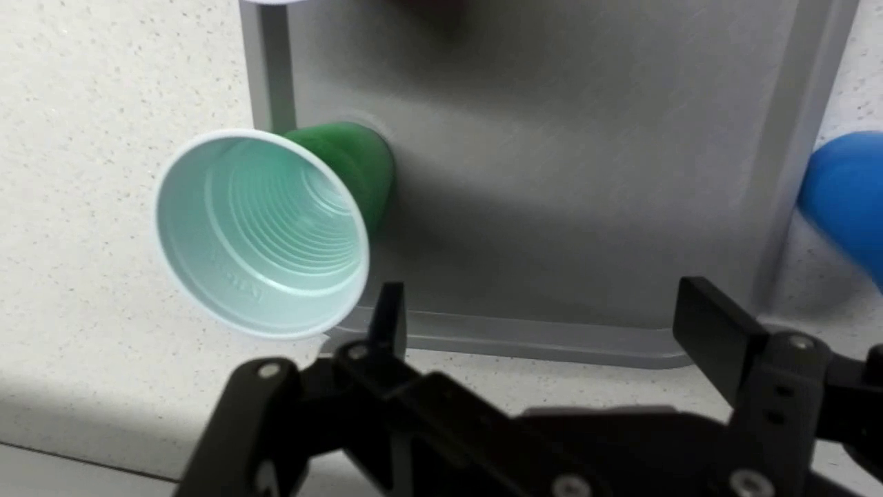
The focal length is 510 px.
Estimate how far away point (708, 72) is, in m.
0.264
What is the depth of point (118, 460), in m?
0.433
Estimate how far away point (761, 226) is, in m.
0.290
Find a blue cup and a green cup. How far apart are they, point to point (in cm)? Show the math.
Blue cup: pixel (852, 197), depth ~ 23.5 cm
Green cup: pixel (262, 234), depth ~ 24.3 cm
Gap in the image plane ~ 27.7 cm
Depth gap = 24.3 - 23.5 = 0.8 cm
Distance = sqrt(gap in the image plane**2 + depth gap**2) = sqrt(27.7**2 + 0.8**2) = 27.7 cm
